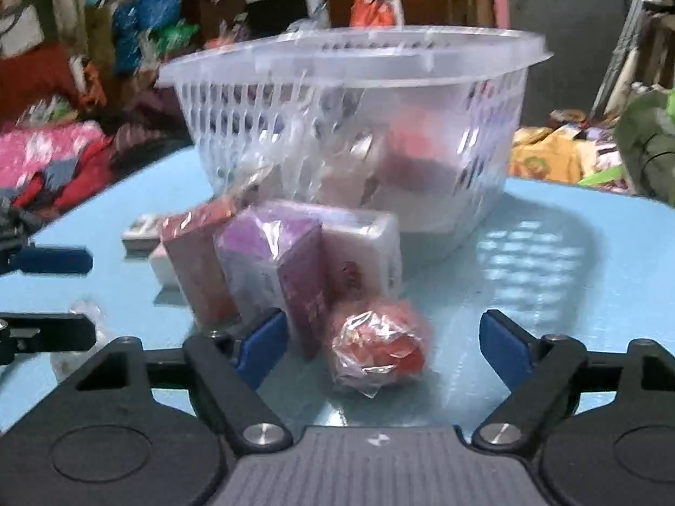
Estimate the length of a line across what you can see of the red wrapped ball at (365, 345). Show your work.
Real span ≈ 4.0 cm
Opposite edges: (324, 343), (427, 350)
Apparent span = √((427 - 324)² + (350 - 343)²) = 103 px
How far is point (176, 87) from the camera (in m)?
0.278
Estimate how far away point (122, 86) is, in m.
2.699
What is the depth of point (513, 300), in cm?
20.3
